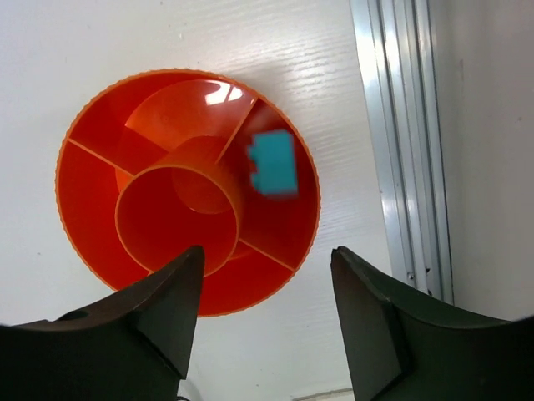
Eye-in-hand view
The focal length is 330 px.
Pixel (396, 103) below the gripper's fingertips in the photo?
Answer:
no
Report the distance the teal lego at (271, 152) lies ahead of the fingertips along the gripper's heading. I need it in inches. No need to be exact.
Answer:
2
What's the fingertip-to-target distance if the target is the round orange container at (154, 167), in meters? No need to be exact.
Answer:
0.07
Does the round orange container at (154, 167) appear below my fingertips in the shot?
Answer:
no
